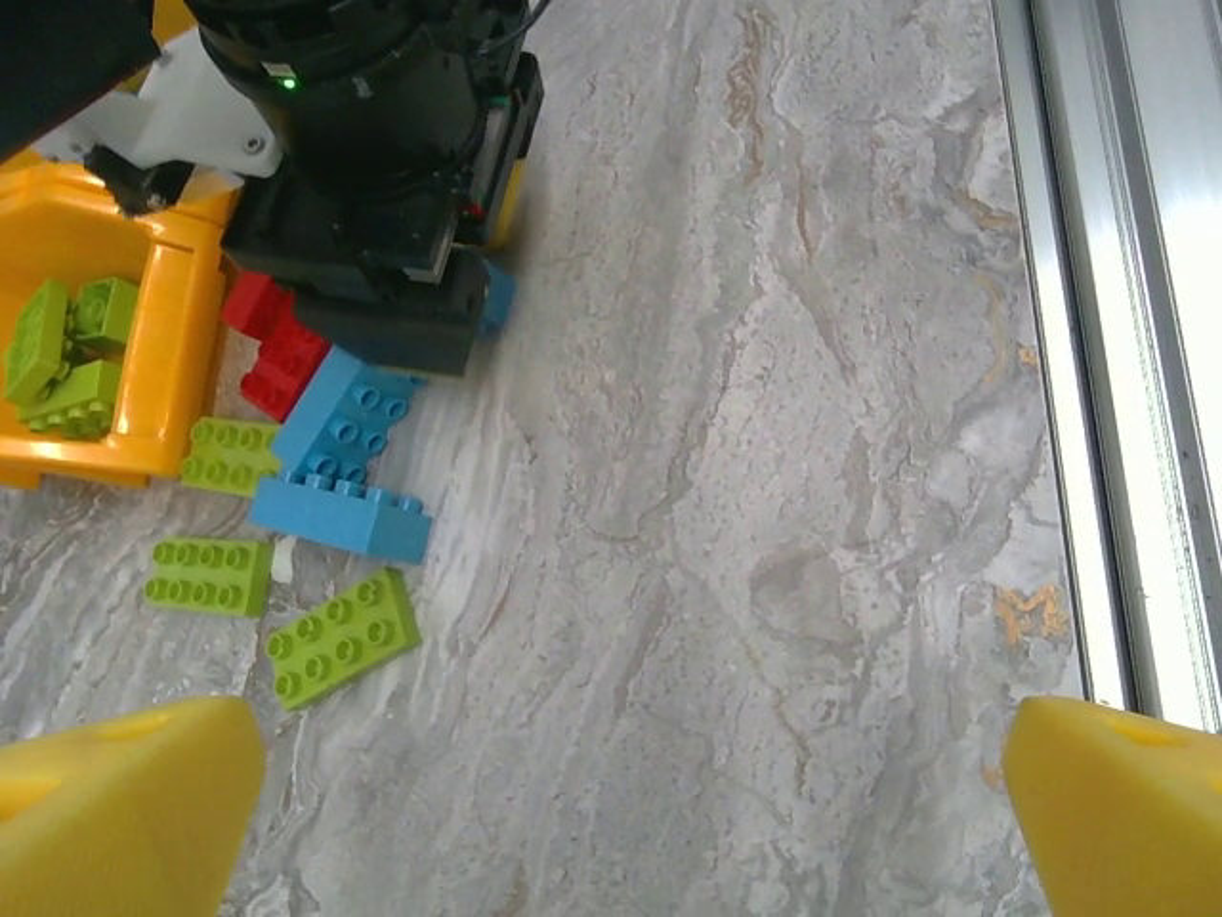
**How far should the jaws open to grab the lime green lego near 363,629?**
3.1 cm.

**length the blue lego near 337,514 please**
6.9 cm.

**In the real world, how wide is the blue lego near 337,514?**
2.4 cm.

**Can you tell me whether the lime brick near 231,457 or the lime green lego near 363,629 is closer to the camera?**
The lime green lego.

